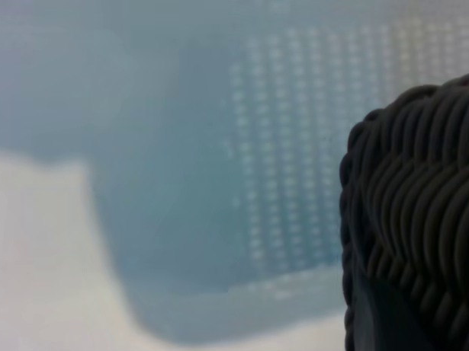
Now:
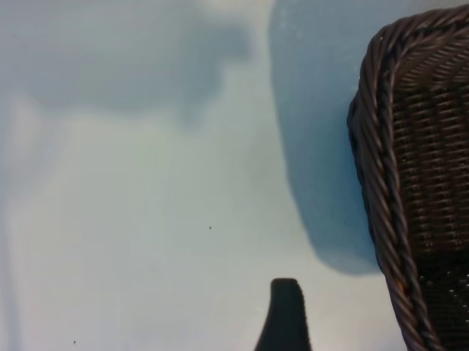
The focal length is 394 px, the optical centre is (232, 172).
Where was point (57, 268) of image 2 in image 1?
out of view
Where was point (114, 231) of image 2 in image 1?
out of view
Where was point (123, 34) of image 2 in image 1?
out of view
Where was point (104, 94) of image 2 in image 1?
out of view
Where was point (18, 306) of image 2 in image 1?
out of view
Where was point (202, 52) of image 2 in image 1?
out of view
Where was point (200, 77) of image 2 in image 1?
out of view
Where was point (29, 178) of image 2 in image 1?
out of view
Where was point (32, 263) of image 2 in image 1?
out of view
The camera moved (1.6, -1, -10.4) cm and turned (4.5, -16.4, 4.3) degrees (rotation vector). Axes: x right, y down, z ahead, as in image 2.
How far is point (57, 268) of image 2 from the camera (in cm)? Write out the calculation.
In image 1: out of view, so can't triangulate
Depth by eye ≈ 28.9 cm
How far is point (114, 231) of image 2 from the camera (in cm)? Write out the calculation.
In image 1: out of view, so can't triangulate
Depth by eye ≈ 29.2 cm
